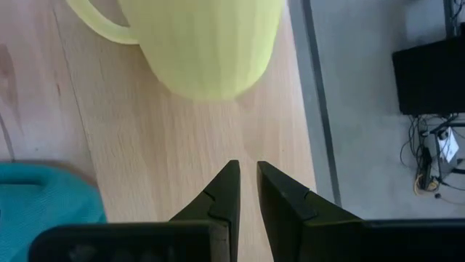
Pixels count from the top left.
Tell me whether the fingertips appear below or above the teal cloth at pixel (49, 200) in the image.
above
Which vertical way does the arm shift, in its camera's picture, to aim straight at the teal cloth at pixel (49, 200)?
down
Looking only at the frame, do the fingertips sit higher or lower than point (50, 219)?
higher
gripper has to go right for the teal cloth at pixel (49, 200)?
no
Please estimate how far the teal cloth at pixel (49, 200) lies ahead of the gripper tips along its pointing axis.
3.4in
